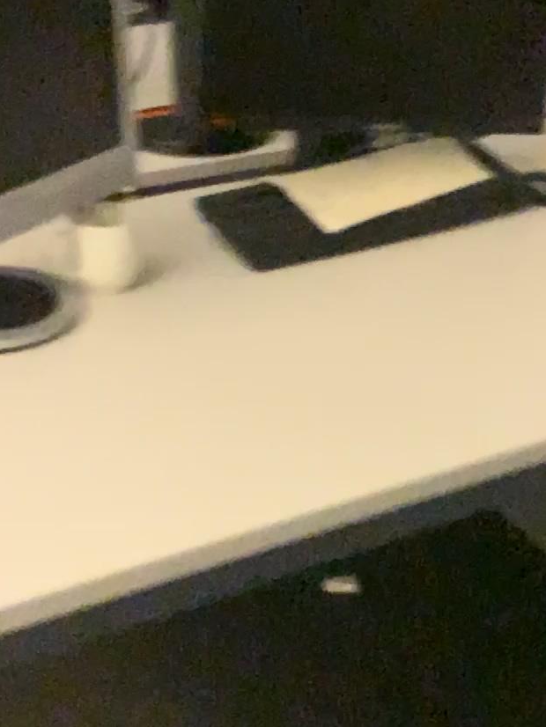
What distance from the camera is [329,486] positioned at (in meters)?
1.30

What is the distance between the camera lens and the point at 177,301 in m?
1.64

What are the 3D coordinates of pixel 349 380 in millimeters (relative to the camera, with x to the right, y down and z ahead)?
(80, 18, 1478)

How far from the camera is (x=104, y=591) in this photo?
3.87ft

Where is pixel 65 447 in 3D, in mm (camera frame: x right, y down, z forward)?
(-196, 78, 1344)

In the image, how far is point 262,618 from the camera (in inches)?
90.4

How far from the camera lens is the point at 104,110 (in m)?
1.62

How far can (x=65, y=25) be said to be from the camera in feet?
5.04

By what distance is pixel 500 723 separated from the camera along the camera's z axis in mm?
2084

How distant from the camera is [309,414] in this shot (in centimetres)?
141

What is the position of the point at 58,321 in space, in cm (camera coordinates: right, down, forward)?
(-24, -5, 159)

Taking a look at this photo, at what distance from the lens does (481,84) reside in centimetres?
188
